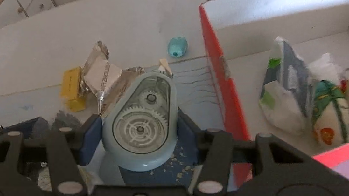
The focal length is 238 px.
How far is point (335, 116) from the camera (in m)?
0.17
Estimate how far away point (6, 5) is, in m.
0.89
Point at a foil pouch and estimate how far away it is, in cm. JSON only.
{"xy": [98, 77], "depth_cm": 33.8}
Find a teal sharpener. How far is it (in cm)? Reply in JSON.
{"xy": [177, 47], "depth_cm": 37.0}
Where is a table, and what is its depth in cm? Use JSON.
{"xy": [113, 25], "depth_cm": 49.4}
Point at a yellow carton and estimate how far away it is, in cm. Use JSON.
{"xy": [72, 89], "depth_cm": 35.7}
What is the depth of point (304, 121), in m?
0.21
